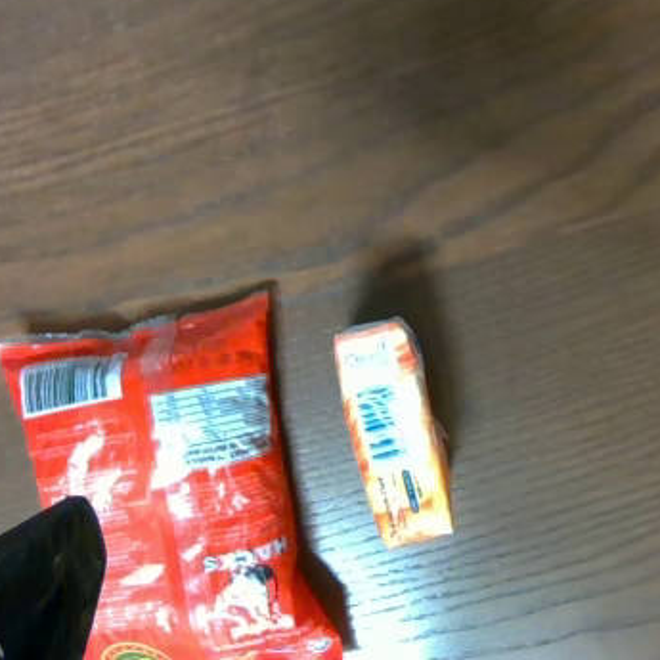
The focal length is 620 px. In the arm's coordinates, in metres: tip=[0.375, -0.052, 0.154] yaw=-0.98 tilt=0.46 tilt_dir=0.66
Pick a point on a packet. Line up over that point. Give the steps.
Packet: pixel (389, 418)
Going straight down, the gripper lands at: (411, 427)
Offset right in the picture ≈ -0.006 m
Offset up in the picture ≈ 0.003 m
Picture right, in the arm's axes = (cos(yaw), sin(yaw)) = (cos(-0.98), sin(-0.98)) = (0.557, -0.830)
Picture up, in the arm's axes = (-sin(yaw), cos(yaw)) = (0.830, 0.557)
Move = offset right · picture right + offset up · picture up = -0.006 · (0.557, -0.830) + 0.003 · (0.830, 0.557) = (-0.001, 0.007) m
Goal = tip + move = (0.375, -0.052) + (-0.001, 0.007) = (0.374, -0.045) m
Distance to move = √((-0.001)² + 0.007²) = 0.007 m
Lined up before moving (within 0.02 m)? 0.007 < 0.02, so yes
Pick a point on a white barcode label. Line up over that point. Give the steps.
White barcode label: pixel (69, 383)
Going straight down, the gripper lands at: (411, 427)
Offset right in the picture ≈ -0.130 m
Offset up in the picture ≈ 0.011 m
Picture right, in the arm's axes = (cos(yaw), sin(yaw)) = (cos(-0.98), sin(-0.98)) = (0.557, -0.830)
Picture up, in the arm's axes = (-sin(yaw), cos(yaw)) = (0.830, 0.557)
Move = offset right · picture right + offset up · picture up = -0.130 · (0.557, -0.830) + 0.011 · (0.830, 0.557) = (-0.063, 0.114) m
Goal = tip + move = (0.375, -0.052) + (-0.063, 0.114) = (0.312, 0.062) m
Distance to move = √((-0.063)² + 0.114²) = 0.130 m
Lined up before moving (within 0.02 m)? 0.130 ≥ 0.02, so no
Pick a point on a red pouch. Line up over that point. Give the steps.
Red pouch: pixel (142, 400)
Going straight down, the gripper lands at: (411, 427)
Offset right in the picture ≈ -0.101 m
Offset up in the picture ≈ 0.006 m
Picture right, in the arm's axes = (cos(yaw), sin(yaw)) = (cos(-0.98), sin(-0.98)) = (0.557, -0.830)
Picture up, in the arm's axes = (-sin(yaw), cos(yaw)) = (0.830, 0.557)
Move = offset right · picture right + offset up · picture up = -0.101 · (0.557, -0.830) + 0.006 · (0.830, 0.557) = (-0.051, 0.087) m
Goal = tip + move = (0.375, -0.052) + (-0.051, 0.087) = (0.324, 0.035) m
Distance to move = √((-0.051)² + 0.087²) = 0.101 m
Lined up before moving (within 0.02 m)? 0.101 ≥ 0.02, so no
